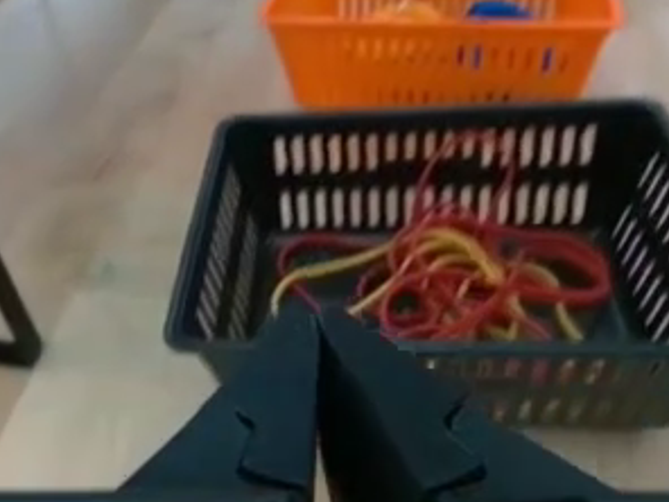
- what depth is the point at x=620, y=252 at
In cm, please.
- 28.1 cm
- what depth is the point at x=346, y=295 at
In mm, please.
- 284 mm
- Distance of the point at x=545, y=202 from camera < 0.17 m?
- no
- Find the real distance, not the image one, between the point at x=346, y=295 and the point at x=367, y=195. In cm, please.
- 4.1 cm
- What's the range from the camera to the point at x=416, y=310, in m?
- 0.272 m
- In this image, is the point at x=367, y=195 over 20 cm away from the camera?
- yes
